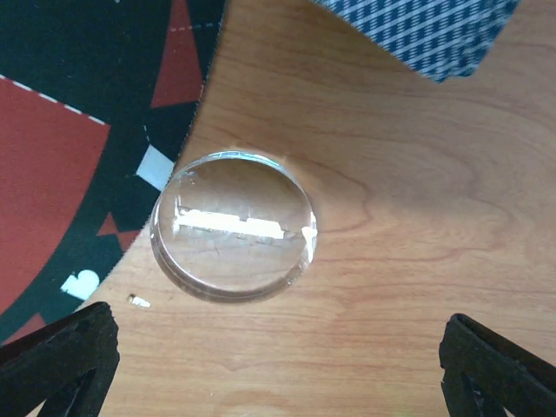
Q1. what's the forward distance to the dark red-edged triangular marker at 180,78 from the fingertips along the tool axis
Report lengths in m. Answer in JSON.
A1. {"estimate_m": 0.043}

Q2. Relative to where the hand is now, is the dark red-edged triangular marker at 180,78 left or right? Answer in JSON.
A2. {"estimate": "left"}

